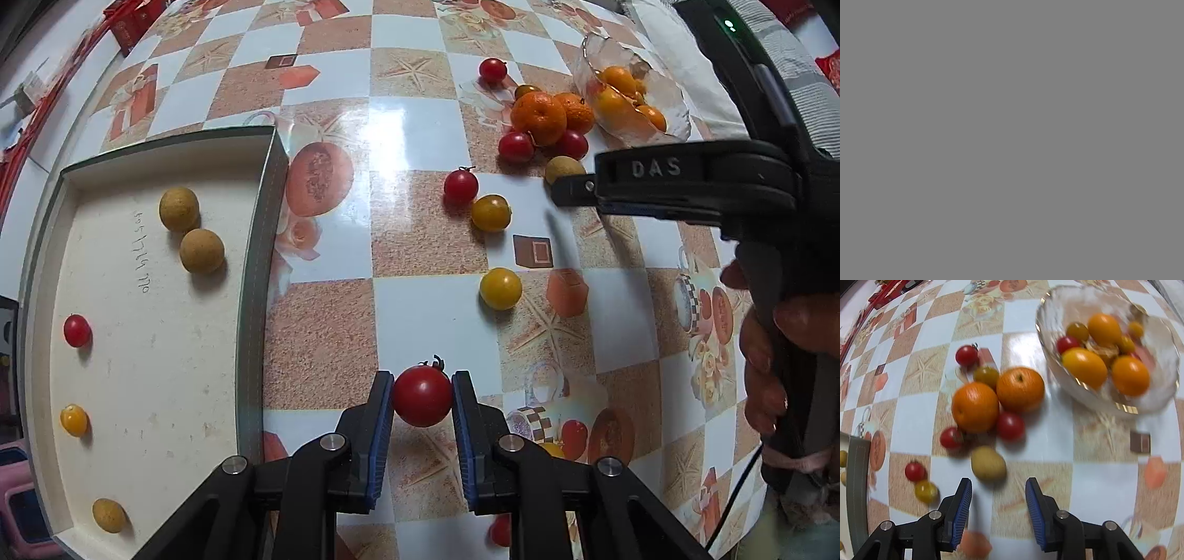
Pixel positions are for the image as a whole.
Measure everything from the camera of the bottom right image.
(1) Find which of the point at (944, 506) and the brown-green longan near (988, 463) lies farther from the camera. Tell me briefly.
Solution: The brown-green longan near (988, 463), by depth.
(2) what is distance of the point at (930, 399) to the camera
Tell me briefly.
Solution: About 160 mm.
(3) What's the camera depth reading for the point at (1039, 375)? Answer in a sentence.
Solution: I'd estimate 120 mm.
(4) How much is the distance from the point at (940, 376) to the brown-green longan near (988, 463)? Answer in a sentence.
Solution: I get 110 mm.
